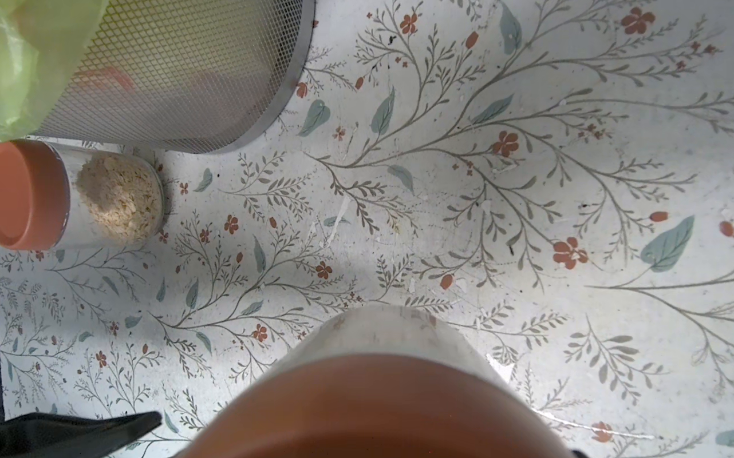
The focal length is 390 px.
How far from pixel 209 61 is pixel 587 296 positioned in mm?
273

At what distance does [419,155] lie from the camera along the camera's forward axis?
0.913ft

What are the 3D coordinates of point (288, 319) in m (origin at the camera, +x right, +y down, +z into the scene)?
(-0.067, 0.074, 0.334)

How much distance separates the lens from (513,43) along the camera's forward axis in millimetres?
249

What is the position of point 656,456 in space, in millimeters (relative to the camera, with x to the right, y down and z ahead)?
(171, 126, 212)

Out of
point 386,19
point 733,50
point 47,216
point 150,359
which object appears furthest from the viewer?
point 150,359

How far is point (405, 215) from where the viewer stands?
0.28 m

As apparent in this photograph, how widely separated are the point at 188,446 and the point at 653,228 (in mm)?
247

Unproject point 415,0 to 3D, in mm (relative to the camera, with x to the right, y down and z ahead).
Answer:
(35, -149, 279)

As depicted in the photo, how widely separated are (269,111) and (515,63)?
0.19 m

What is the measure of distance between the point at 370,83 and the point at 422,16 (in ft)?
0.18

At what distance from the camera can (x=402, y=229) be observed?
285 millimetres

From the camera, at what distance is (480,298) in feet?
0.85

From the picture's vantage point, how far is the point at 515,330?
0.25 metres

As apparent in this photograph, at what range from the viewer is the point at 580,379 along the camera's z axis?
0.23 metres

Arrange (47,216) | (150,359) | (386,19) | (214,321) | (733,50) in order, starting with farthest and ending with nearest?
(150,359) > (214,321) > (47,216) > (386,19) > (733,50)

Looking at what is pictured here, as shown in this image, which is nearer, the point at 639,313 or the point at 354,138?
the point at 639,313

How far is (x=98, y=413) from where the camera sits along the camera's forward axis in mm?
466

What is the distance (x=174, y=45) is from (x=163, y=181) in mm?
206

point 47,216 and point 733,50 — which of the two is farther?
point 47,216

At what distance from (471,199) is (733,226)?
14.2 centimetres

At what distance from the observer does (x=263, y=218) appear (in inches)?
13.60

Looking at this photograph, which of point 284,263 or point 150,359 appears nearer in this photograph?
point 284,263
